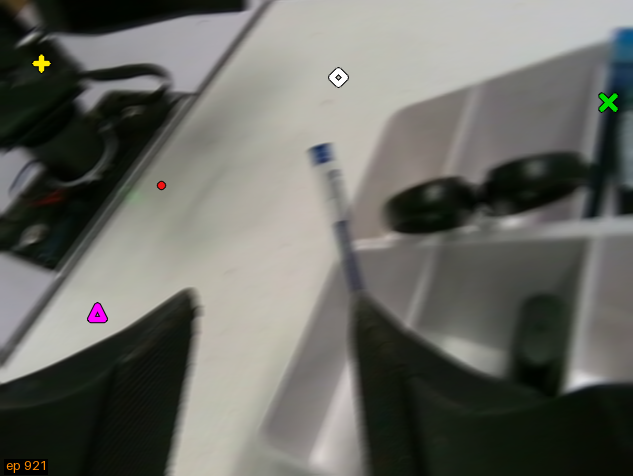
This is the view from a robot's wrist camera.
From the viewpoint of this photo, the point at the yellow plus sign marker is 0.326 meters away.
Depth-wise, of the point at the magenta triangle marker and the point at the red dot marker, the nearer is the point at the magenta triangle marker.
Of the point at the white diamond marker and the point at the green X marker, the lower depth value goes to the point at the green X marker.
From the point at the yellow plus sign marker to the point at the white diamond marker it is 0.233 meters.
